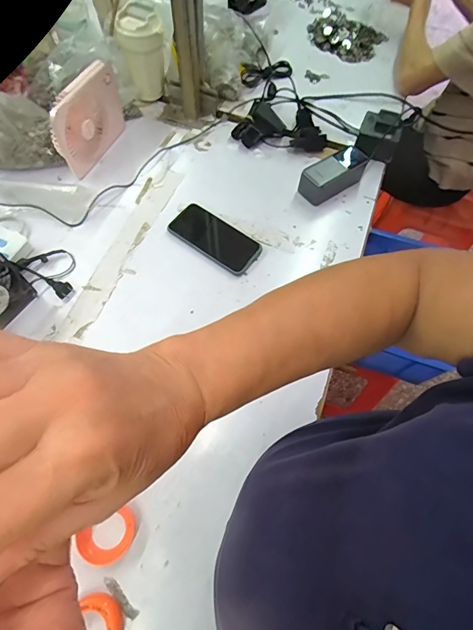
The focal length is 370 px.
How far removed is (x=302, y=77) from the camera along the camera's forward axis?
2.771 feet

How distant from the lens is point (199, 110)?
2.623 feet

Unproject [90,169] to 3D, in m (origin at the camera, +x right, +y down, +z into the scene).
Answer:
(-0.281, -0.280, 0.712)

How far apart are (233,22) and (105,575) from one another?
1028 millimetres

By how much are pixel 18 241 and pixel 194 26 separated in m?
0.47

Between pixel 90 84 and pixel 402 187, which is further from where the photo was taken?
pixel 402 187

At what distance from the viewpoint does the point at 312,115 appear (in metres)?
0.75

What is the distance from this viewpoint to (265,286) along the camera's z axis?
62.0 centimetres

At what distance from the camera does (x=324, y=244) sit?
0.66m

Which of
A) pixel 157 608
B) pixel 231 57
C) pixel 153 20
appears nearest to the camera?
pixel 157 608

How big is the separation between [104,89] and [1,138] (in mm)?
206

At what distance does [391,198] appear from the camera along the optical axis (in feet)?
3.64

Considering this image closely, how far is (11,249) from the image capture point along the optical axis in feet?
1.97

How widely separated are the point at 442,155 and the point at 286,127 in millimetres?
454

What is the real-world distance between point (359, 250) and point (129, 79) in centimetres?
56.1

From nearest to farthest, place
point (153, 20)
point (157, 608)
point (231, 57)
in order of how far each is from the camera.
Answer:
1. point (157, 608)
2. point (153, 20)
3. point (231, 57)

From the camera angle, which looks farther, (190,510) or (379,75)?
(379,75)

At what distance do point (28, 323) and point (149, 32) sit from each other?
1.823 feet

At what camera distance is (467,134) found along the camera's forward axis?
0.91 m

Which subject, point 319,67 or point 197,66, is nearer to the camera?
point 197,66

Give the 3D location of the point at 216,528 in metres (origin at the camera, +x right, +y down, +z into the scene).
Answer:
(-0.025, 0.267, 0.464)

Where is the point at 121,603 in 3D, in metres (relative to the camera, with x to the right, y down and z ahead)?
(-0.133, 0.335, 0.429)

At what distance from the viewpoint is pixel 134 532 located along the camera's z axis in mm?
456
